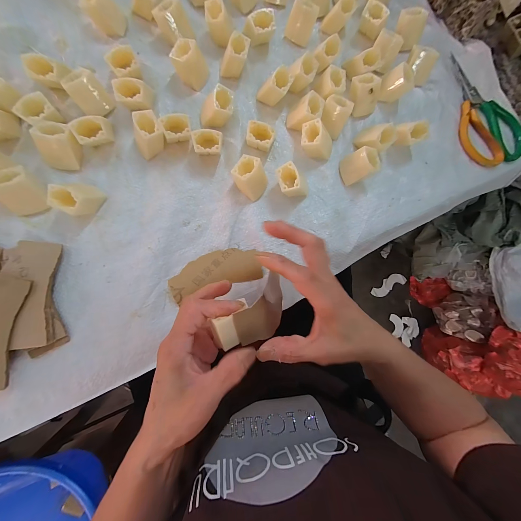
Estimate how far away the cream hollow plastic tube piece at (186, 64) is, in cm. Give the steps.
Opposite edges: (177, 39), (202, 88)
Actual size: about 7.2 cm
Apparent size = sqrt((202 - 177)^2 + (88 - 39)^2) = 55 px
Focal length: about 230 px
Depth = focal length * actual size / apparent size = 230 * 7.2 / 55 = 30.1 cm
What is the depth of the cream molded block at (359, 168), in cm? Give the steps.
Opposite edges: (340, 175), (378, 155)
Actual size: about 6.0 cm
Apparent size = sqrt((378 - 340)^2 + (175 - 155)^2) = 43 px
Depth = focal length * actual size / apparent size = 230 * 6.0 / 43 = 32.1 cm
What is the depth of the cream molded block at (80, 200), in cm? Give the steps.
Opposite edges: (47, 199), (106, 199)
Actual size: about 6.8 cm
Apparent size = 106 - 47 = 59 px
Depth = focal length * actual size / apparent size = 230 * 6.8 / 59 = 26.5 cm
